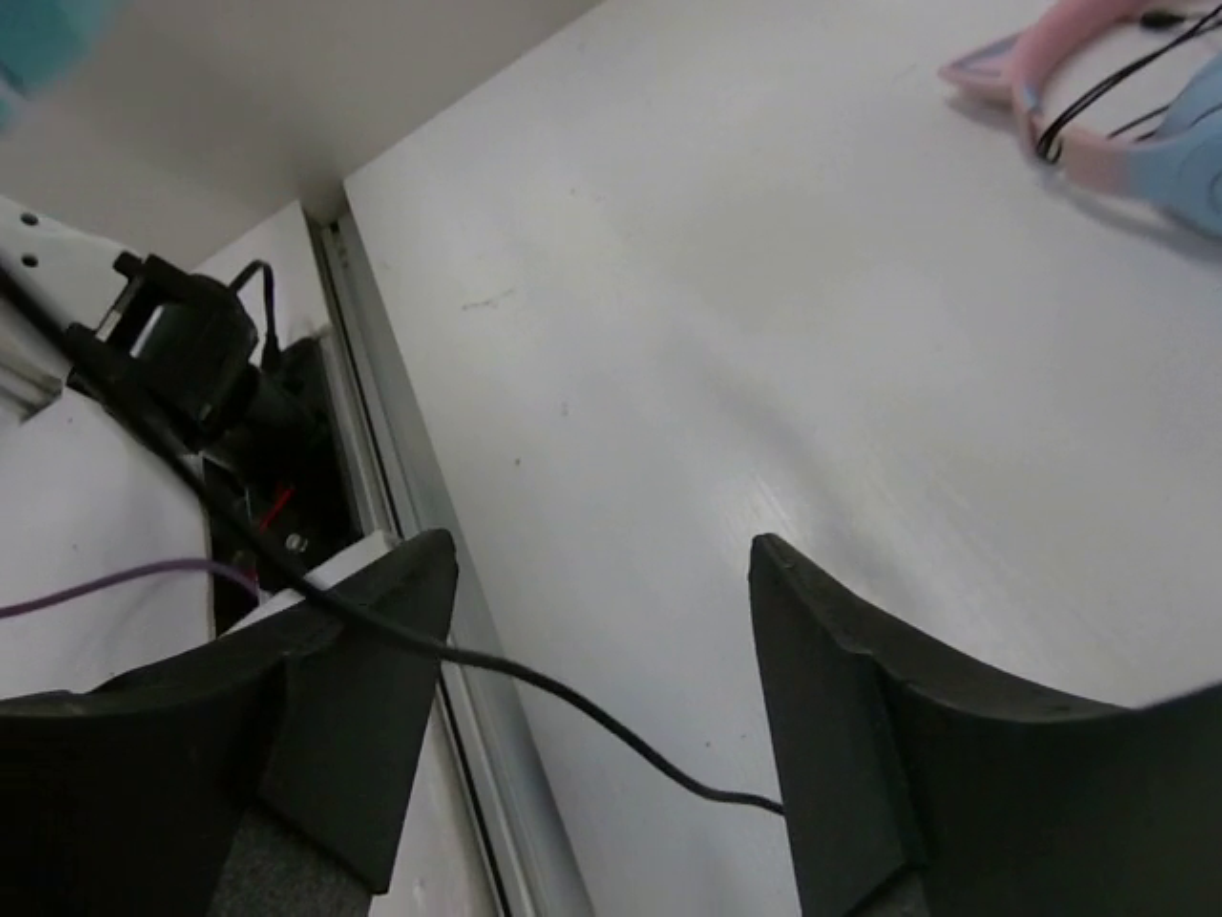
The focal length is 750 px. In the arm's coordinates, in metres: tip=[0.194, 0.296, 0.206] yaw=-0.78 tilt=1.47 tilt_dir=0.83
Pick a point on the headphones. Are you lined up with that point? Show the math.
Headphones: pixel (1169, 170)
Going straight down, the gripper lands at: (794, 750)
Gap right in the image: about 0.193 m
Gap up in the image: about 0.207 m
Image right, in the arm's axes = (cos(yaw), sin(yaw)) = (cos(-0.78), sin(-0.78)) = (0.711, -0.703)
Image up, in the arm's axes = (-sin(yaw), cos(yaw)) = (0.703, 0.711)
Move = gap right * image right + gap up * image up = 0.193 * (0.711, -0.703) + 0.207 * (0.703, 0.711) = (0.283, 0.011) m
New position = tip + move = (0.194, 0.296) + (0.283, 0.011) = (0.477, 0.307) m
Length of the move = sqrt(0.283^2 + 0.011^2) = 0.283 m
Lined up (within 0.02 m)? 0.283 >= 0.02, so no
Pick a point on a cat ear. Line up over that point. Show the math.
Cat ear: pixel (978, 75)
Going straight down, the gripper lands at: (794, 750)
Gap right in the image: about 0.149 m
Gap up in the image: about 0.334 m
Image right, in the arm's axes = (cos(yaw), sin(yaw)) = (cos(-0.78), sin(-0.78)) = (0.711, -0.703)
Image up, in the arm's axes = (-sin(yaw), cos(yaw)) = (0.703, 0.711)
Move = gap right * image right + gap up * image up = 0.149 * (0.711, -0.703) + 0.334 * (0.703, 0.711) = (0.341, 0.133) m
New position = tip + move = (0.194, 0.296) + (0.341, 0.133) = (0.535, 0.429) m
Length of the move = sqrt(0.341^2 + 0.133^2) = 0.366 m
Already lined up (within 0.02 m)? 0.366 >= 0.02, so no
